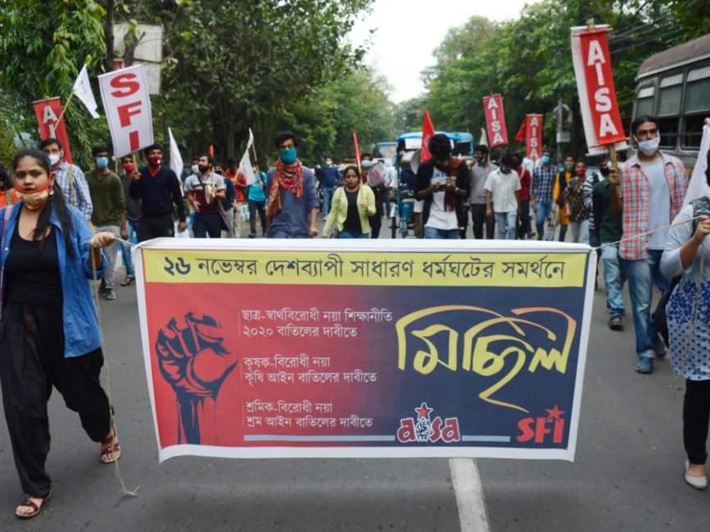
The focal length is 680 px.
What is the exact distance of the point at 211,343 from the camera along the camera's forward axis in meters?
3.30

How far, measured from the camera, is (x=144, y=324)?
330 centimetres

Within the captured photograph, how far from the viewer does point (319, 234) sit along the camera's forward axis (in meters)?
16.5

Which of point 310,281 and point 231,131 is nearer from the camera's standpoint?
point 310,281

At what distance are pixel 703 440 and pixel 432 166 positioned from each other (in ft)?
14.3

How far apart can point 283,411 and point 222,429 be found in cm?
32

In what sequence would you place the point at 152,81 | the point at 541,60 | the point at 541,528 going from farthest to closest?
the point at 541,60 > the point at 152,81 > the point at 541,528

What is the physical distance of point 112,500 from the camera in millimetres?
3472

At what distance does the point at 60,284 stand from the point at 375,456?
5.86ft

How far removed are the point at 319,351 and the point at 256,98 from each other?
771 inches

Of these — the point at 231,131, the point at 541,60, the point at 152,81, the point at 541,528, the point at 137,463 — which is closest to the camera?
the point at 541,528

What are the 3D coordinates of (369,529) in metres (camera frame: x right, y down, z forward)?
(0.07, 1.21, 3.13)

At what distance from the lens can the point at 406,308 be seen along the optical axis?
322 centimetres

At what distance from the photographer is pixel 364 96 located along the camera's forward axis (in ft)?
174

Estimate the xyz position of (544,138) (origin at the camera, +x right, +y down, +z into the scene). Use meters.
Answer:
(9.57, -6.45, 34.12)

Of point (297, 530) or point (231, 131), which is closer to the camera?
point (297, 530)

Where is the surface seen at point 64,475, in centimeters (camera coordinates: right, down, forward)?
(-159, 115, 378)

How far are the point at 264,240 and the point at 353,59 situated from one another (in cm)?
2030

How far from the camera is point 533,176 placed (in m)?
12.1

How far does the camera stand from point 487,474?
368 centimetres

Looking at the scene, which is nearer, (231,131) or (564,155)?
(231,131)

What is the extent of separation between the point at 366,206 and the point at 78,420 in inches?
165

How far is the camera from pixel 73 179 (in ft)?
21.2
